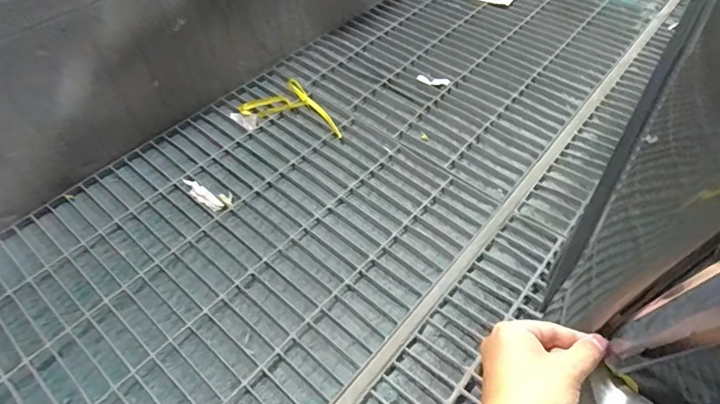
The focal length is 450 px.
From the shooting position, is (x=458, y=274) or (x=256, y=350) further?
(x=458, y=274)

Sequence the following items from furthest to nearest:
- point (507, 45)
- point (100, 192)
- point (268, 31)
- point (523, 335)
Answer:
1. point (507, 45)
2. point (268, 31)
3. point (100, 192)
4. point (523, 335)

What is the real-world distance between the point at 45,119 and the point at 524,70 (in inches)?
55.58

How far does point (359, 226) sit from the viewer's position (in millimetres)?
1174

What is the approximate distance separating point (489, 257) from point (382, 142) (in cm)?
46.6

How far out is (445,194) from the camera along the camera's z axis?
1231 mm

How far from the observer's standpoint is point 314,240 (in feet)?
3.72

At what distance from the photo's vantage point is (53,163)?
1156 millimetres

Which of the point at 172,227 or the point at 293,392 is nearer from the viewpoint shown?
the point at 293,392

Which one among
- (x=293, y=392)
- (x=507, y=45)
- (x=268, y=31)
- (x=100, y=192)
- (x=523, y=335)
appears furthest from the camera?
(x=507, y=45)

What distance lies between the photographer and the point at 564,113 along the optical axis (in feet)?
4.64

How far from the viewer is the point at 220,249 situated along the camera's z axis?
1.12 m

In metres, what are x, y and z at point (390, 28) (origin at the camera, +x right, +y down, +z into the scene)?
(0.114, -0.651, 1.658)

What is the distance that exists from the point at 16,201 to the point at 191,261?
1.498 feet

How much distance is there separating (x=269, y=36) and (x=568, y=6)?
1.15m

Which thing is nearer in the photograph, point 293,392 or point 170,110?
point 293,392

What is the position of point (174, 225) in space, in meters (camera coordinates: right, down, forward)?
(-0.478, 0.061, 1.166)

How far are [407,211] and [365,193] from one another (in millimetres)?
131

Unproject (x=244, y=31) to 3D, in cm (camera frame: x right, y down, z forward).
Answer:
(-35.2, -52.5, 136.4)

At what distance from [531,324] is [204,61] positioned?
125.9cm

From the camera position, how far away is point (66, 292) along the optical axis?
1.04m

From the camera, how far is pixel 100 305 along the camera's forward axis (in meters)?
1.02

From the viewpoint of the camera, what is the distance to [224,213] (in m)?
1.17
